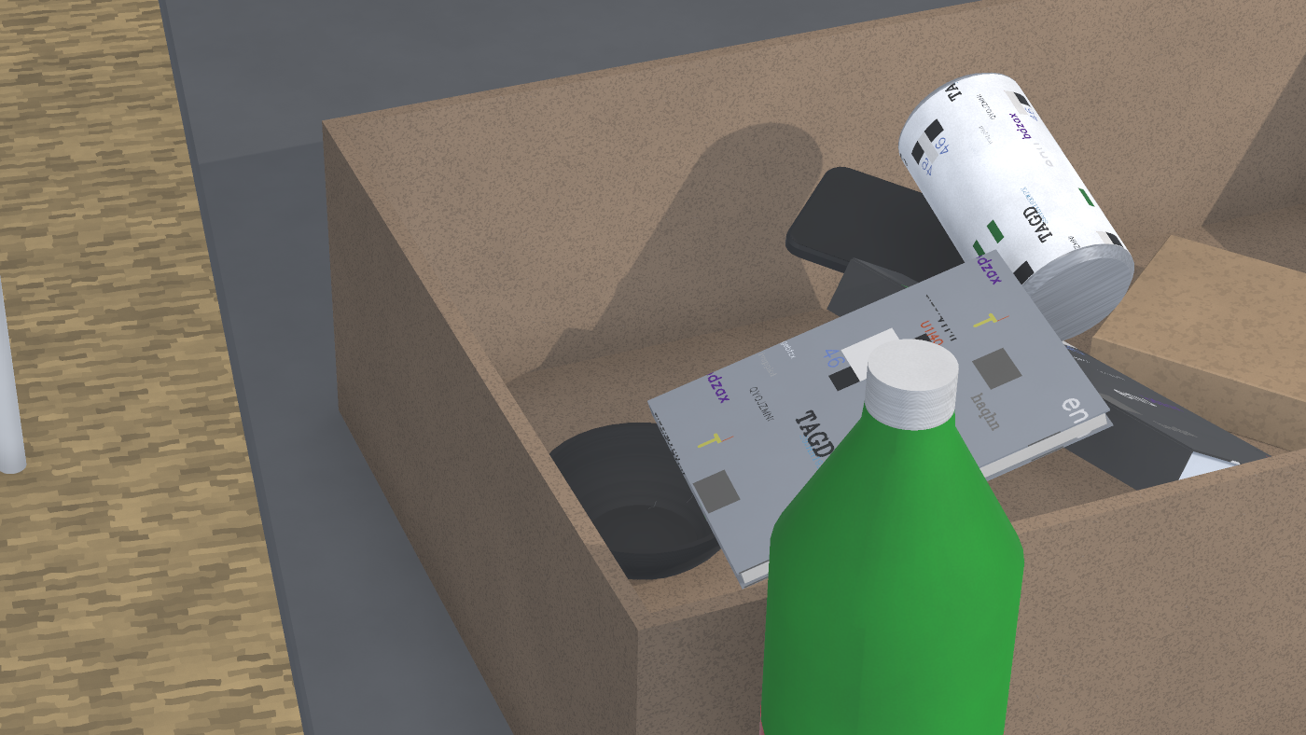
What depth does the camera see the surface at [1174, 600] at?

Roughly 1.12 m.

What depth does the camera see the book at pixel [818, 392] at?

Roughly 1.22 m.

Range to the can at pixel [1016, 198]?

Roughly 1.27 m.

How do the surface at [1146, 217] and the surface at [107, 199] compare, which is closer to the camera?

The surface at [1146, 217].

Could you estimate how far the surface at [946, 419] is from the camera?

Roughly 0.91 m.

Is distance camera to the surface at [1050, 464] smaller than 3 m? Return a boolean.

True

